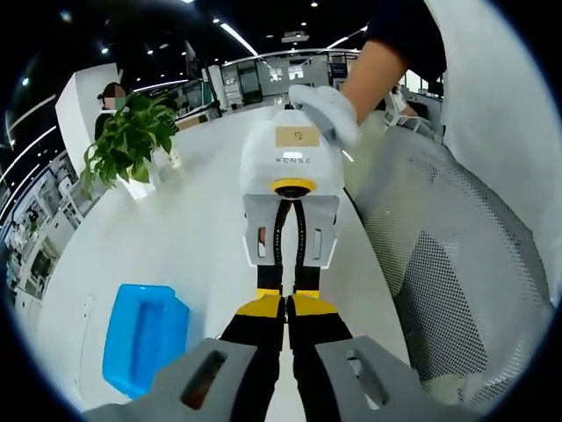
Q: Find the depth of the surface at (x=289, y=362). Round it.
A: approximately 15 centimetres
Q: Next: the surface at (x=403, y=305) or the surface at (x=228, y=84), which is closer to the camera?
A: the surface at (x=403, y=305)
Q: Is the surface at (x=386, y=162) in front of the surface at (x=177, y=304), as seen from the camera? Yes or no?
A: no
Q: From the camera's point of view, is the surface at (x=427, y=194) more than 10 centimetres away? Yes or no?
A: yes
